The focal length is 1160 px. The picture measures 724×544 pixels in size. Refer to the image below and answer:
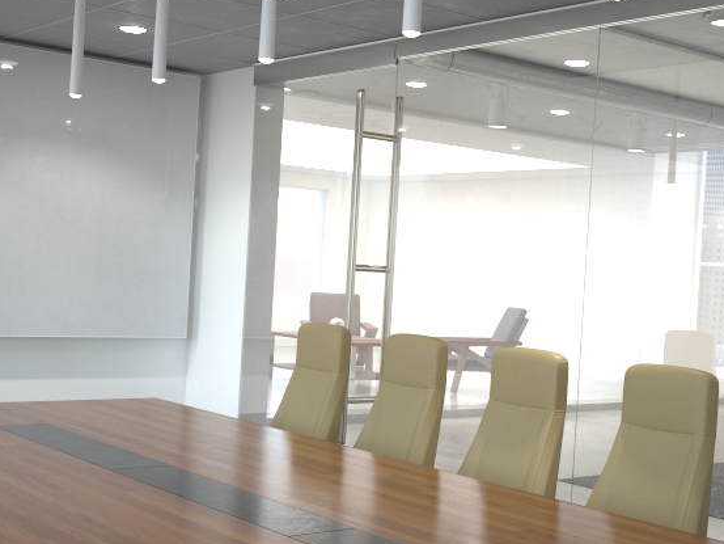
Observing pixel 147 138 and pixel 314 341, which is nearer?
pixel 314 341

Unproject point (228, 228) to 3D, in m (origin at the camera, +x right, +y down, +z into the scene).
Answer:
(-1.24, -0.40, 10.82)

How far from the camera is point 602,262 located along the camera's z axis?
23.8 ft

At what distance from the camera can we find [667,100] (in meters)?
6.91

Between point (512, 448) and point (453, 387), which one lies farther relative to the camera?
point (453, 387)

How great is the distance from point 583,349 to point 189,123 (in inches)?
201

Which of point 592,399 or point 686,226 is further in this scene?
point 592,399

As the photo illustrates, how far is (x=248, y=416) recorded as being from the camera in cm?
1036

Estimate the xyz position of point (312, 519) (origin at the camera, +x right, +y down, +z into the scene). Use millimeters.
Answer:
(-163, 815, 3814)

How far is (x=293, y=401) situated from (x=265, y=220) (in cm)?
387

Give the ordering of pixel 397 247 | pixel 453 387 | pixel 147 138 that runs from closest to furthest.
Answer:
pixel 453 387
pixel 397 247
pixel 147 138

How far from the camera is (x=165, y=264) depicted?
1089 centimetres

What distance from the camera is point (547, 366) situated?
204 inches

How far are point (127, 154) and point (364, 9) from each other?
11.3 ft

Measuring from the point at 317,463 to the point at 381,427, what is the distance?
1113mm

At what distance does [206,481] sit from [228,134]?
686cm

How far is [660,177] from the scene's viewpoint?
273 inches

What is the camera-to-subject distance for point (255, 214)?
1040 cm

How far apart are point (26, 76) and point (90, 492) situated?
6.70m

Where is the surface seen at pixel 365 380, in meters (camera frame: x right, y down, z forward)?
(0.03, 0.85, 9.06)

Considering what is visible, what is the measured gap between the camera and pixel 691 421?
15.0ft

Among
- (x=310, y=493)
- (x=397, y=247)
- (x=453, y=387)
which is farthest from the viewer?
(x=397, y=247)

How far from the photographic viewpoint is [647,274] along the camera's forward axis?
6966 millimetres
